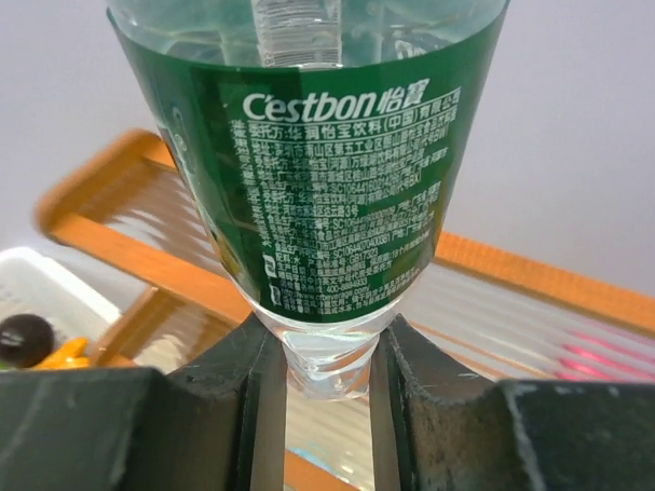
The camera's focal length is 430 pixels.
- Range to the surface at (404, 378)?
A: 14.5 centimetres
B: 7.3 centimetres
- B
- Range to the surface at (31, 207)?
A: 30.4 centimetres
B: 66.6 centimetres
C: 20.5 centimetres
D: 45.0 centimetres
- D
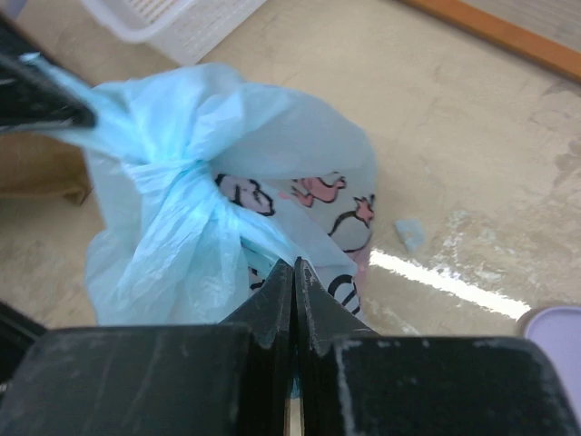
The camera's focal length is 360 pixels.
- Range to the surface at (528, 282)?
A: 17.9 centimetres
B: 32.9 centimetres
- B
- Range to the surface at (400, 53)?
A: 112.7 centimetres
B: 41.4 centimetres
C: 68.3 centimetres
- B
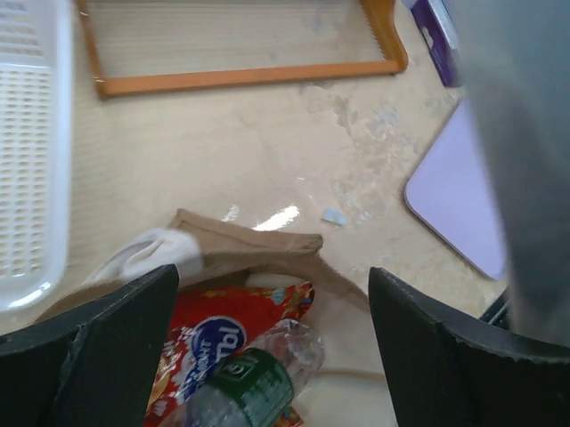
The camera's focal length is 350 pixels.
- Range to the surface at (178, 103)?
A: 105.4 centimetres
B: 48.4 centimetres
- B
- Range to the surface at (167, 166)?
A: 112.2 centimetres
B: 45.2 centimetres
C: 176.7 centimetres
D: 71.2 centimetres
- B
